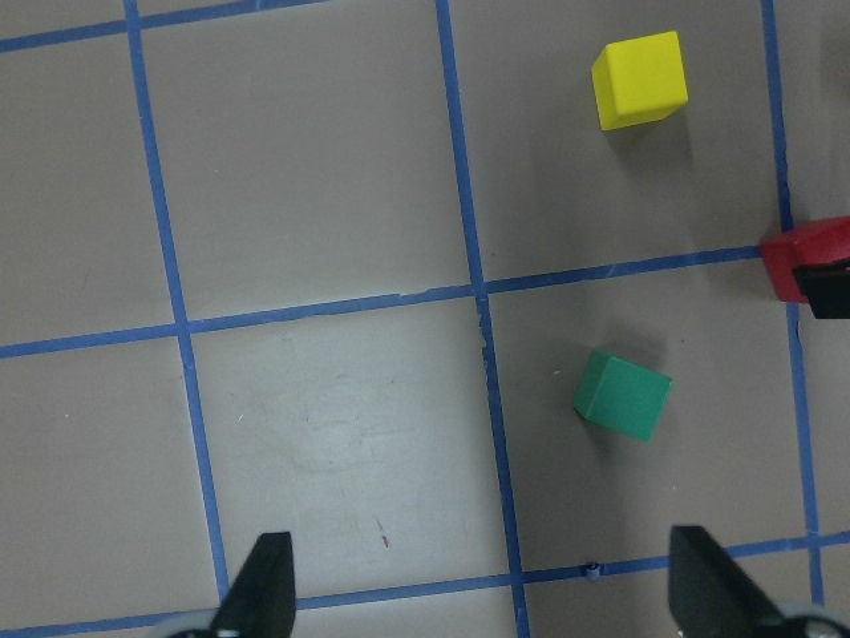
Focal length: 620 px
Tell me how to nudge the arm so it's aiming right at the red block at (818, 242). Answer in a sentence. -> The sideways and vertical offset from the gripper's axis to the red block at (818, 242) is 256 millimetres to the right and 82 millimetres up.
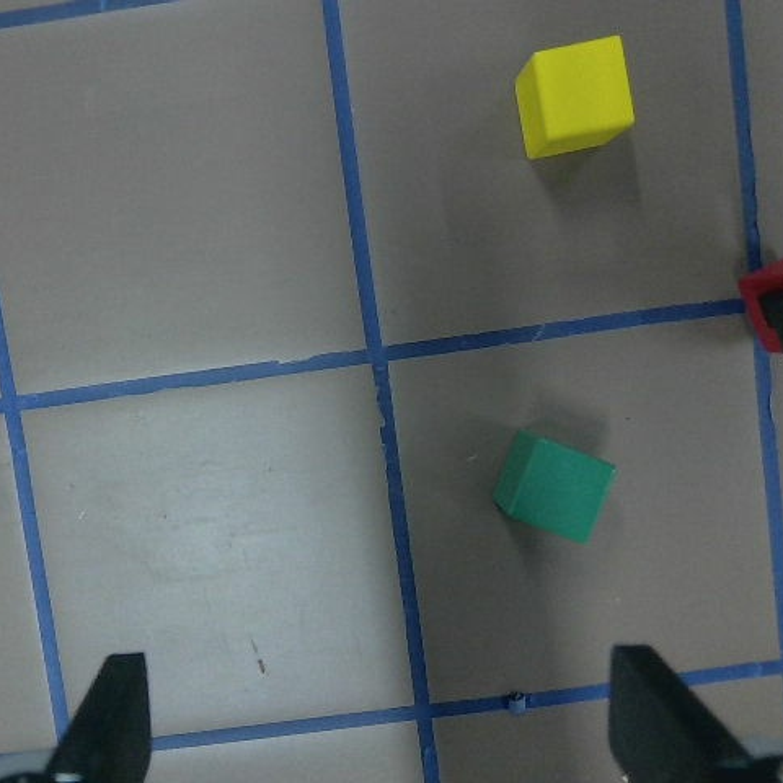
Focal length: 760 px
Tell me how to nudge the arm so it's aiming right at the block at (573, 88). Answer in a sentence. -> The sideways and vertical offset from the gripper's axis to the block at (573, 88) is 129 millimetres to the right and 197 millimetres up.
